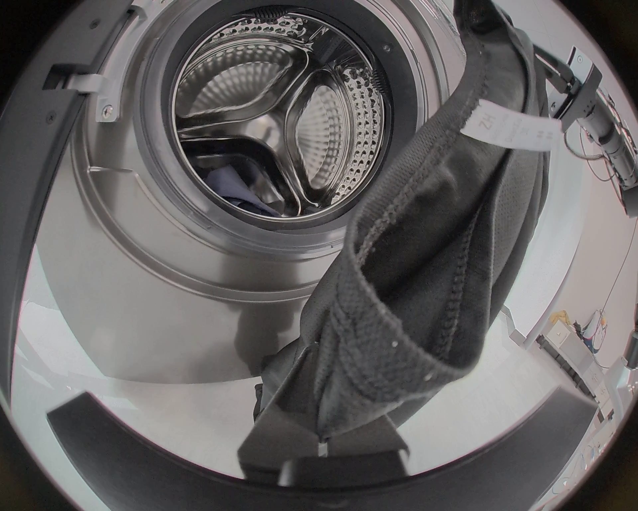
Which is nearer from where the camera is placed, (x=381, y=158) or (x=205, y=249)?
(x=205, y=249)

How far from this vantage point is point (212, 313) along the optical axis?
0.582ft

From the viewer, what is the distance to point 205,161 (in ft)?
1.051

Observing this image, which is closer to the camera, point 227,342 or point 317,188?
point 227,342

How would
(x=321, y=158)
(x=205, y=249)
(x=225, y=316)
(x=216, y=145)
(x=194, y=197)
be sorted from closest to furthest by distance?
1. (x=194, y=197)
2. (x=205, y=249)
3. (x=225, y=316)
4. (x=216, y=145)
5. (x=321, y=158)

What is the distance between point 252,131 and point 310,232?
0.301m

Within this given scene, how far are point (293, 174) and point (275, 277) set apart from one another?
0.319 m

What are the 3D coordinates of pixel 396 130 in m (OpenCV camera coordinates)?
(0.116, -0.187, 0.210)

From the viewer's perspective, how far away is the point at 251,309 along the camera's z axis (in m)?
0.203

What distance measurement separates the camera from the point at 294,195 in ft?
1.508

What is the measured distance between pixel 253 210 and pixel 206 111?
0.279 meters

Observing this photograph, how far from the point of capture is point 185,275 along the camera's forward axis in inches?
5.94

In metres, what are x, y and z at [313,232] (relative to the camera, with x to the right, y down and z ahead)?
(-0.007, -0.027, 0.206)

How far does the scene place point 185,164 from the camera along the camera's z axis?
145 mm

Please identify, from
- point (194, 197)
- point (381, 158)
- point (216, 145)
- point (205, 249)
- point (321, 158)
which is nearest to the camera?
point (194, 197)

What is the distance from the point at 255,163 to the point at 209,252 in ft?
1.017

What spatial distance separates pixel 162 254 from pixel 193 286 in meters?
0.046

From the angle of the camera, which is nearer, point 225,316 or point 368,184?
point 225,316

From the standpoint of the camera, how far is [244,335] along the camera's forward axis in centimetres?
21.9

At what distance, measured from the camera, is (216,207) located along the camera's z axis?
0.451 feet

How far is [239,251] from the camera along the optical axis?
0.168m

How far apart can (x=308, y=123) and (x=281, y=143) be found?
9.1 cm

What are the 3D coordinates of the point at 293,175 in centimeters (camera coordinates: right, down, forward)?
(-6.5, -20.9, 42.4)
